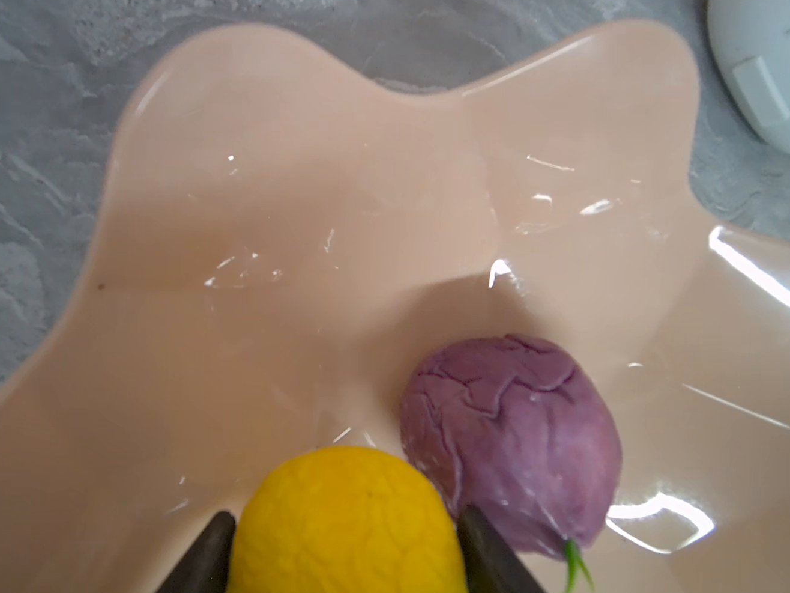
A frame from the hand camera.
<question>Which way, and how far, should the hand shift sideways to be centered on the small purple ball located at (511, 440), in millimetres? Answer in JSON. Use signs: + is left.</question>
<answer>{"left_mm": -40}</answer>
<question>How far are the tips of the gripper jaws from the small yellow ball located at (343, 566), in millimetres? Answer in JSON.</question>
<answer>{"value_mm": 22}</answer>
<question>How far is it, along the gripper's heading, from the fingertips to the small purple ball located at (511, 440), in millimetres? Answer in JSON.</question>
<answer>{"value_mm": 9}</answer>
